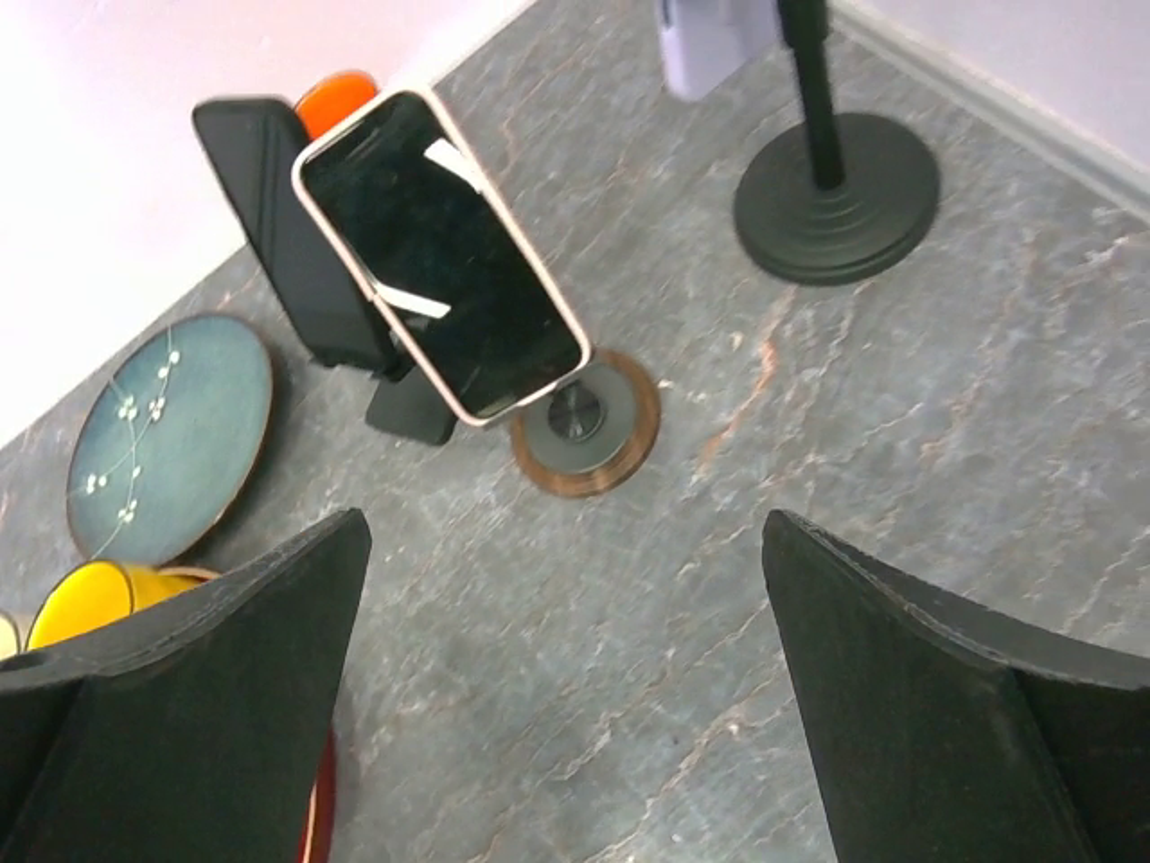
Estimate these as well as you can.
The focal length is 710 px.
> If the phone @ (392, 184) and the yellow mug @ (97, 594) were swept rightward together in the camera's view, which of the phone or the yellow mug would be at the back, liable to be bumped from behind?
the yellow mug
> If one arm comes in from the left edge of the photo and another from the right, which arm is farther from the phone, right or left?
right
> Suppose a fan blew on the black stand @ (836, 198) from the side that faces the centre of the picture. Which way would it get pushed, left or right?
right
